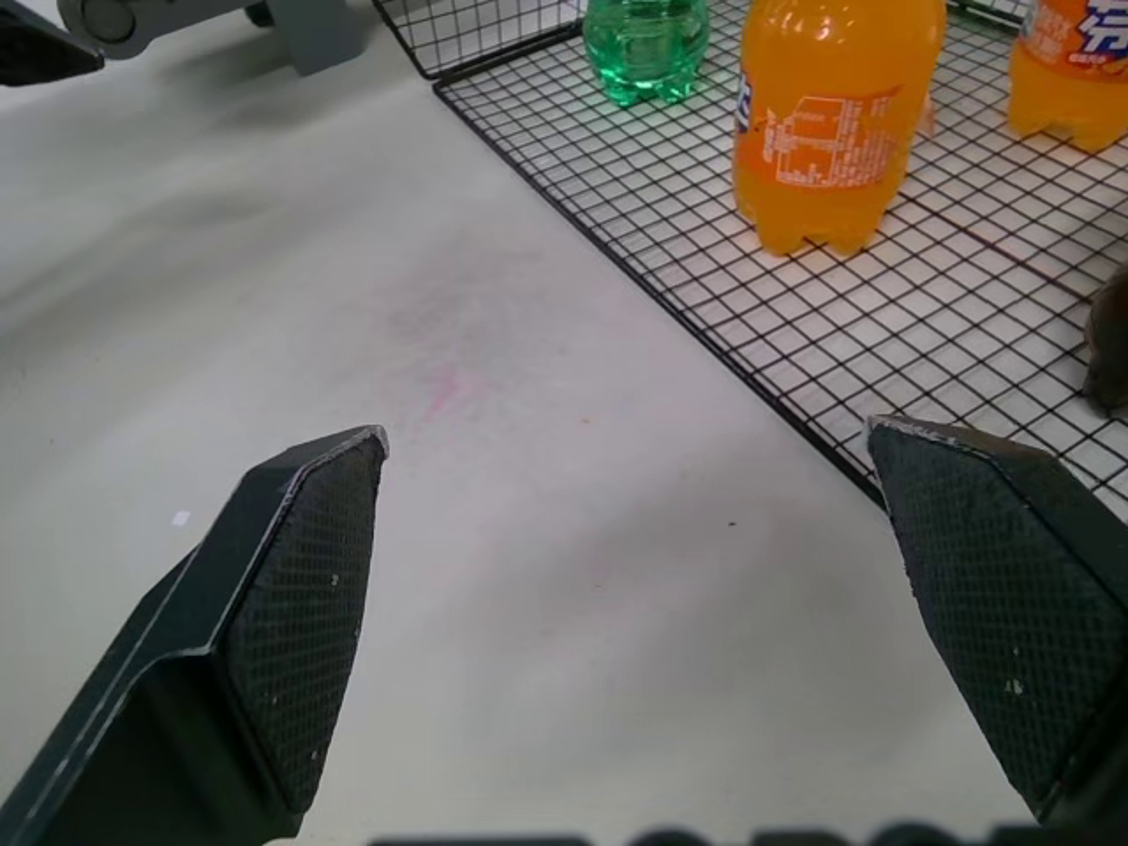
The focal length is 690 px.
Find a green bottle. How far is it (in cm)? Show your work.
Pixel: (644, 44)
Edge pixels: (587, 52), (702, 52)
Size in pixels = 702 - 587 = 115 px
Physical size: about 5.6 cm
Depth = focal length * physical size / size in pixels = 690 * 5.6 / 115 = 33.6 cm
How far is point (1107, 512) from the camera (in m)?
0.068
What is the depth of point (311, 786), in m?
0.071
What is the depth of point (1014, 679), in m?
0.071
